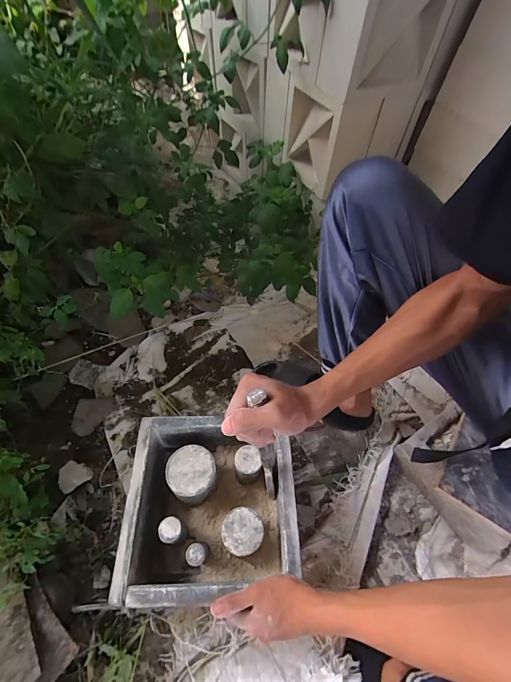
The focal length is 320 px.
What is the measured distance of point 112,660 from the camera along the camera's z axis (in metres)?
0.447

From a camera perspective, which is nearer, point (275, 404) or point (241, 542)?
point (275, 404)

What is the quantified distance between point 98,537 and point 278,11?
1.093m

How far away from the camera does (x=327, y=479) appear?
0.625 meters

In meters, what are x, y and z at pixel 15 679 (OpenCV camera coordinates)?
(-0.301, 0.425, 0.406)

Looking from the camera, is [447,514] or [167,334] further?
[167,334]

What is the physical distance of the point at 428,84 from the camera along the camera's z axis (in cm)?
69.7

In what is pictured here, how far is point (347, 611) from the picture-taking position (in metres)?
0.321

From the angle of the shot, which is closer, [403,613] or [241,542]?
[403,613]

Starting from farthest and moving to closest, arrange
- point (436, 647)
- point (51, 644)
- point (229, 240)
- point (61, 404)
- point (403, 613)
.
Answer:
point (229, 240)
point (61, 404)
point (51, 644)
point (403, 613)
point (436, 647)

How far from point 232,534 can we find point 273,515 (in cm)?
10.9

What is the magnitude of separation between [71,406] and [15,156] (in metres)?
0.468

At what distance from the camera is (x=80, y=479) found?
0.570m

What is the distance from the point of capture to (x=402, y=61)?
2.050ft

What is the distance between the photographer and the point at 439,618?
0.806ft

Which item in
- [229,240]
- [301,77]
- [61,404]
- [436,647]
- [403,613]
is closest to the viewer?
[436,647]

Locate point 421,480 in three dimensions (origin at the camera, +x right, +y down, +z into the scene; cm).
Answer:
(31.0, 26.0, 60.2)

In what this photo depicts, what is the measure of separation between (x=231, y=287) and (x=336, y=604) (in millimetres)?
706

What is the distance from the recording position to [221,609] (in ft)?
1.282

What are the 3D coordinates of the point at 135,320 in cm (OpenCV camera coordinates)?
(-28.3, -4.9, 76.1)

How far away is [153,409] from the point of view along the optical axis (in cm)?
68.0

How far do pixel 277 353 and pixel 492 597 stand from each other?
0.585 m

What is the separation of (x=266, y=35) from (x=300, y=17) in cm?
14.6
